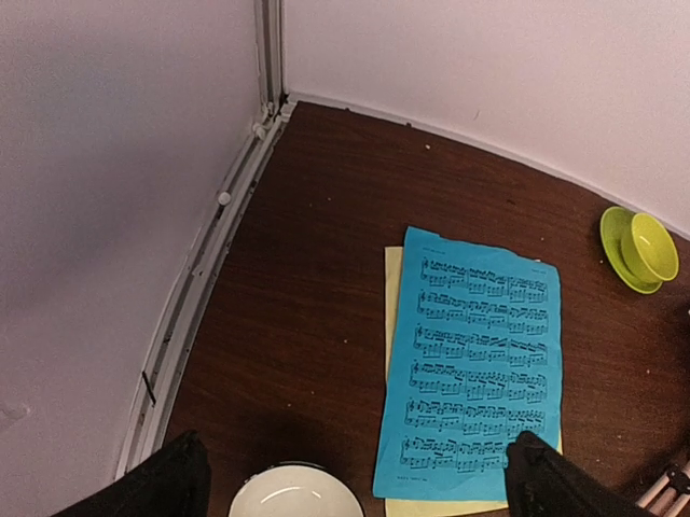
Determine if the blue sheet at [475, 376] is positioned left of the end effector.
No.
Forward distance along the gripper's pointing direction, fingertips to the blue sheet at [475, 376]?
22.3 centimeters in the pointing direction.
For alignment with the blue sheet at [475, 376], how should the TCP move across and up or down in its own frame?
Go 12.7 centimeters to the right and 16.8 centimeters down.
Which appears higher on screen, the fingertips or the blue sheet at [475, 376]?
The blue sheet at [475, 376] is higher in the picture.
